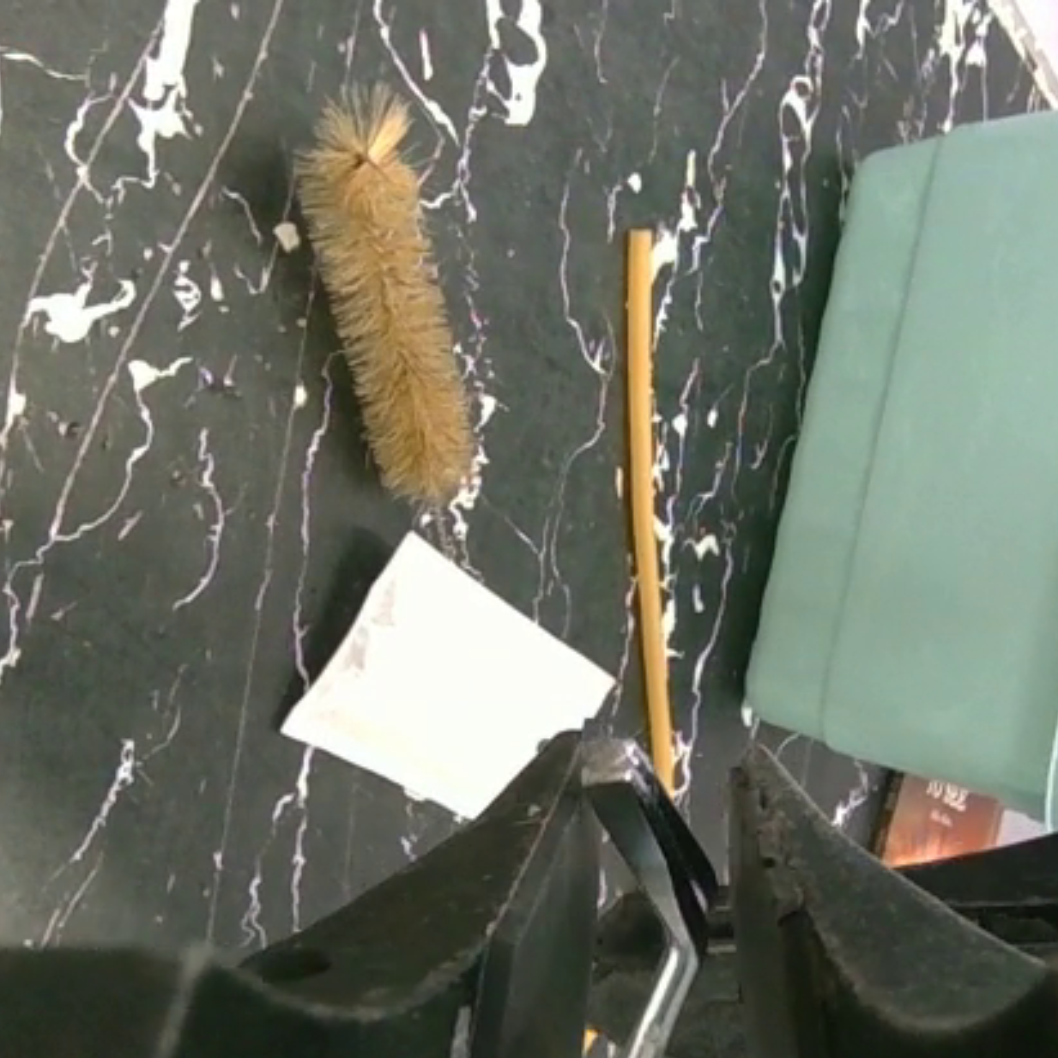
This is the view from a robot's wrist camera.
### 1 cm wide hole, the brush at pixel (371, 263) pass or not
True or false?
False.

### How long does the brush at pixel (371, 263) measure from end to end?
9 cm.

